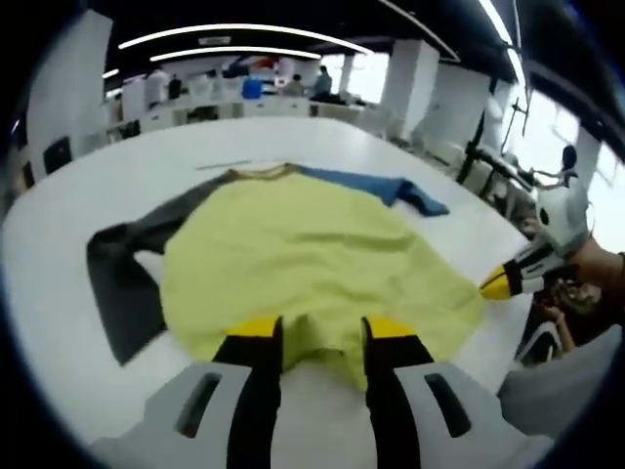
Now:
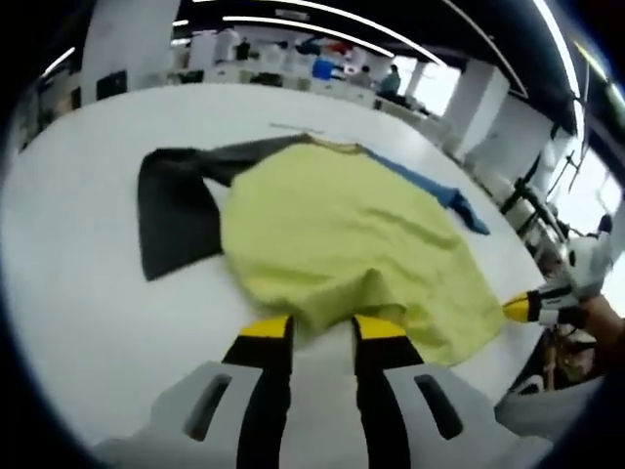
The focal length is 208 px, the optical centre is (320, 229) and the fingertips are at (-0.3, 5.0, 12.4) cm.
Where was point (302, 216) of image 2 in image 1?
[233, 267]
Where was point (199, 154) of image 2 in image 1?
[130, 228]
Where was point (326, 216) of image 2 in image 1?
[258, 258]
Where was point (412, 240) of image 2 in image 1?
[358, 254]
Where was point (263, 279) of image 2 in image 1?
[211, 344]
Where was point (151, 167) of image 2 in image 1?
[94, 252]
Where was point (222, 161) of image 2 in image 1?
[151, 228]
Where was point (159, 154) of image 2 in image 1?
[97, 239]
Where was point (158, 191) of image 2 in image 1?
[104, 276]
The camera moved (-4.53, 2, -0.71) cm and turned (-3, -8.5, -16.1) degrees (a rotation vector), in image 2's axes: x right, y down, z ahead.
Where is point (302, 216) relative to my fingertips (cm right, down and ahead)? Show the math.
Same point in image 1: (233, 267)
Lens distortion: too large to triangulate
Depth ≈ 21.4 cm
Right of the camera = (x - centre x) · depth / focal length = (302 - 320) · 21.4 / 208 = -1.9 cm
Down from the camera = (y - centre y) · depth / focal length = (216 - 229) · 21.4 / 208 = -1.3 cm
Offset = (right, down, depth) - fingertips = (-1.9, -1.3, 21.4) - (-0.3, 5.0, 12.4) = (-1.6, -6.3, 9.0) cm
If I closed now, would that point be between the fingertips? no
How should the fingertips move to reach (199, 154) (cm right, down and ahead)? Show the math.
Same point in image 1: (130, 228)
Lens distortion: too large to triangulate
Depth ≈ 21.7 cm
Right of the camera ≈ -15.1 cm
Down from the camera ≈ -9.4 cm
Offset = (right, down, depth) - fingertips = (-15.1, -9.4, 21.7) - (-0.3, 5.0, 12.4) = (-14.8, -14.4, 9.3) cm
If I closed now, would that point be between the fingertips? no
